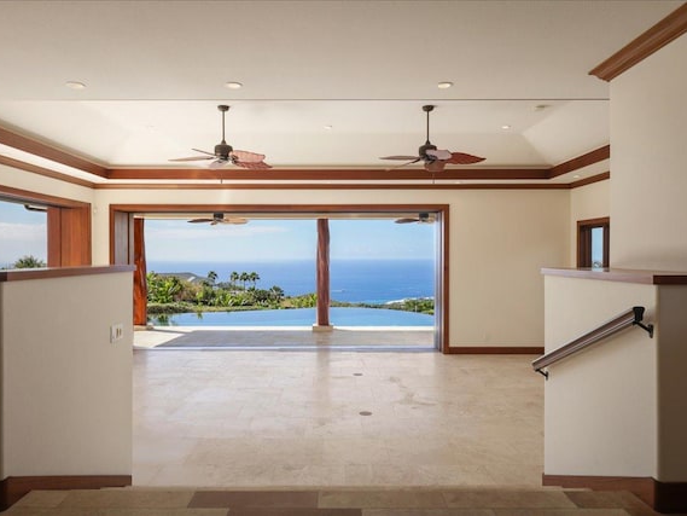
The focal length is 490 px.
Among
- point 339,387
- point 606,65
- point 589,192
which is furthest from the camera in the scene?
point 589,192

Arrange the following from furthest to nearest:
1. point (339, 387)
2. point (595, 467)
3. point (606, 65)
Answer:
point (339, 387) > point (606, 65) > point (595, 467)

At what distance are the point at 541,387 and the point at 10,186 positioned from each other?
696 centimetres

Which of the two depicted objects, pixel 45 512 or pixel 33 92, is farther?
pixel 33 92

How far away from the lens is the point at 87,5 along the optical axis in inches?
97.2

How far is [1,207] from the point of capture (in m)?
6.70

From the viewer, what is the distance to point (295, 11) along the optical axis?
2547 millimetres

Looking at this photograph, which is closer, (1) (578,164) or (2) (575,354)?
(2) (575,354)

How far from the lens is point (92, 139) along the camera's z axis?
6.37m

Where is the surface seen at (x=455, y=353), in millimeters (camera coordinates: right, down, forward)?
(1810, 1540, 7889)

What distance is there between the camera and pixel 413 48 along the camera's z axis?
117 inches

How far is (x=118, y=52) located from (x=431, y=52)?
1.96 meters

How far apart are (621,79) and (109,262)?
7.33 meters

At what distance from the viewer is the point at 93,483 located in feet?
9.37

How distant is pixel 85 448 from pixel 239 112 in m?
4.00

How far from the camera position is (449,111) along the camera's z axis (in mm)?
5589

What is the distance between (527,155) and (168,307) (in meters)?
9.35

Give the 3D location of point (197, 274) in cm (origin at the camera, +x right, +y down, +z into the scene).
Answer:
(-437, 51, 1444)

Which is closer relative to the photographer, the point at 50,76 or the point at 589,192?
the point at 50,76

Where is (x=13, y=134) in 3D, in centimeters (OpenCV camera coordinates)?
(-365, -136, 529)

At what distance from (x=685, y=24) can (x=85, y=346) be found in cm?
380

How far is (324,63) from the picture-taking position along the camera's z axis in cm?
319

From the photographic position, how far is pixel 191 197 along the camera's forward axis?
8036 millimetres
